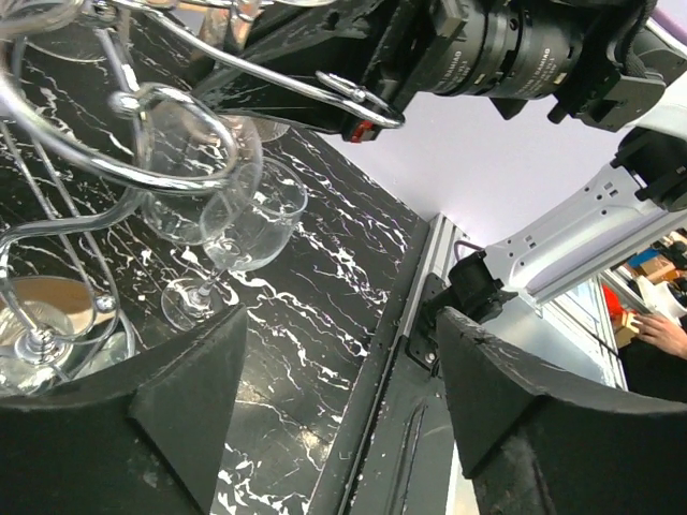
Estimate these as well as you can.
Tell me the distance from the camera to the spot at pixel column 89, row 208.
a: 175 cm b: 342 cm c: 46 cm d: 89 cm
c
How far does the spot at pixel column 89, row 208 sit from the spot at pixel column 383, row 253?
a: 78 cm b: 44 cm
b
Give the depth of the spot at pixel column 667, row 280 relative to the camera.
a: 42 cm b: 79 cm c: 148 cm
c
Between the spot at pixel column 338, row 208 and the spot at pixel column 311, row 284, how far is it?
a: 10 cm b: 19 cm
b
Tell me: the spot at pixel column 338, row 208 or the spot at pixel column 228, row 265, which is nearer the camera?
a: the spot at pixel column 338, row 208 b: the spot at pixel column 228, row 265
b
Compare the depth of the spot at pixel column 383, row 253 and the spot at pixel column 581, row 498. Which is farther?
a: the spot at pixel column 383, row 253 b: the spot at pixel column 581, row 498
a
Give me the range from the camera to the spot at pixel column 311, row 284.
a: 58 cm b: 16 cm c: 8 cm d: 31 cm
a
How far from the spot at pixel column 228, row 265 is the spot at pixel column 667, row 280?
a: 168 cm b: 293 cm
a
